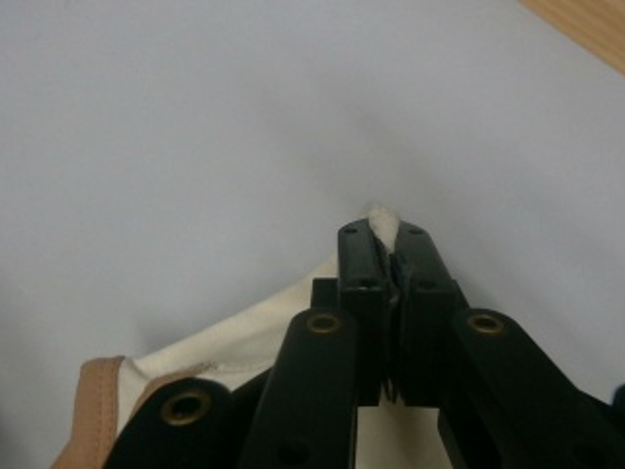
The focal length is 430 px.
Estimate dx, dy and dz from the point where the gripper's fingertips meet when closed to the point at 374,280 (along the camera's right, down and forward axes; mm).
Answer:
(-3, 3, -29)

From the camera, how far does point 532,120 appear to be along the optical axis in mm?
178

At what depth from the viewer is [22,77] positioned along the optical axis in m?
0.206

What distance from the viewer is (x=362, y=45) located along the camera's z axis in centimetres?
20.1

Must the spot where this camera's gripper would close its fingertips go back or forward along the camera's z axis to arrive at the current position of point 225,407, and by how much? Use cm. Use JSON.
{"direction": "back", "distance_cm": 5.3}

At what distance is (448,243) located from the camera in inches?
6.23

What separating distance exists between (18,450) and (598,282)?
8.07 inches

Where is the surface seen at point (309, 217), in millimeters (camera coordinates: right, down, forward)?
(-1, -7, 167)

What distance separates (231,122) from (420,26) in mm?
104

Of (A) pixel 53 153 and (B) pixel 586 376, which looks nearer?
(B) pixel 586 376

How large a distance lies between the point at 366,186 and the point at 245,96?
7.1 cm

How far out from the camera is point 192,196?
17.4cm

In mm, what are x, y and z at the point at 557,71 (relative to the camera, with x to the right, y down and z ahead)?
(113, -75, 188)

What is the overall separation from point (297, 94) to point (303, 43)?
31 mm

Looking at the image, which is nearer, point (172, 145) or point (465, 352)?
point (465, 352)

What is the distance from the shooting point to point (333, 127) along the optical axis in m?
0.183

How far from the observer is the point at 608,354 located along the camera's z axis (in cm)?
13.8

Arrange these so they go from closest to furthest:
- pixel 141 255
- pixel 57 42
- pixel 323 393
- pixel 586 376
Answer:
1. pixel 323 393
2. pixel 586 376
3. pixel 141 255
4. pixel 57 42

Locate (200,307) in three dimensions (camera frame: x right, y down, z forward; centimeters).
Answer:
(-4.0, 2.6, 15.5)

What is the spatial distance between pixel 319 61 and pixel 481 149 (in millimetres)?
85

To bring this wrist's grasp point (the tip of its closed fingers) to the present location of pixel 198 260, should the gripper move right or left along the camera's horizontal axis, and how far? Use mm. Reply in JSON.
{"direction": "left", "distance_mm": 58}

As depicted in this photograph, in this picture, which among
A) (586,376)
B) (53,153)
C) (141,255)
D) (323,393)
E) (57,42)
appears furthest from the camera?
(57,42)

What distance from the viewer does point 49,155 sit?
0.614ft

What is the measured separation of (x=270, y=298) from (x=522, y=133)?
12.6 cm

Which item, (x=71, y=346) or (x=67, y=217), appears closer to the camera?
(x=71, y=346)

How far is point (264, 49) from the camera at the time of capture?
204 mm

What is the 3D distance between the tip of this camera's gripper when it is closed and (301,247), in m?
0.054
